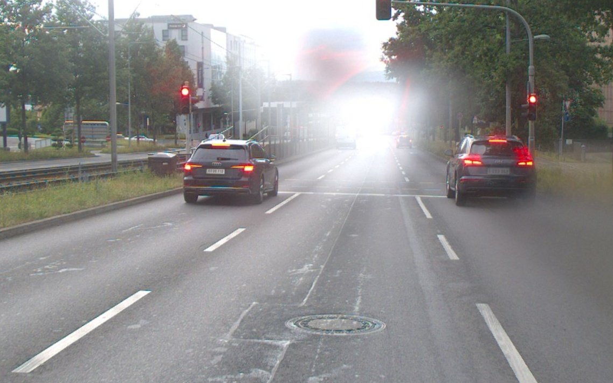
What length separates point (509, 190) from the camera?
20.2m

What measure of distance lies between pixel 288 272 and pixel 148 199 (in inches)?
426

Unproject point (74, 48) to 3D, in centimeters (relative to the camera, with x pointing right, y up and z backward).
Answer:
(-1959, 1153, -7302)

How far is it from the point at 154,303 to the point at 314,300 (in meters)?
1.52

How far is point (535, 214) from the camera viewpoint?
18.3m

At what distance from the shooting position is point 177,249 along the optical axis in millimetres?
11754

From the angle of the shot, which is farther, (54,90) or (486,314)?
(54,90)

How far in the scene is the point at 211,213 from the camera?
17381 millimetres

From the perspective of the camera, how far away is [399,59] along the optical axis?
66.4 metres

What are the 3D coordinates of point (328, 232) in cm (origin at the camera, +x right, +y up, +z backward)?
(35, -64, -1421)

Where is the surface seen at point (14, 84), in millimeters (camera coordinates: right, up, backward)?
(-20731, 7258, -61691)

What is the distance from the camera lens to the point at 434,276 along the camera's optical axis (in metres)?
9.95

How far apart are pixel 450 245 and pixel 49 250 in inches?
222

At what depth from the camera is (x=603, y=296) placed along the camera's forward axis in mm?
8801

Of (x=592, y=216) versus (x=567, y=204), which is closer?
(x=592, y=216)

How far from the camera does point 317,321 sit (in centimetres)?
744

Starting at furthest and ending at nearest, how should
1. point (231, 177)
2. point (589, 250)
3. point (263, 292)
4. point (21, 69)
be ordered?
1. point (21, 69)
2. point (231, 177)
3. point (589, 250)
4. point (263, 292)

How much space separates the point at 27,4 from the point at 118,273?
190ft

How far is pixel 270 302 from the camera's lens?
325 inches

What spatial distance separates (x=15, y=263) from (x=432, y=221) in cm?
850

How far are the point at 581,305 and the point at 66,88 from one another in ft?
226

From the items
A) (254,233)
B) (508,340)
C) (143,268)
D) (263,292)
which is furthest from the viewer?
(254,233)

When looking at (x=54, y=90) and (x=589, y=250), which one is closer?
(x=589, y=250)
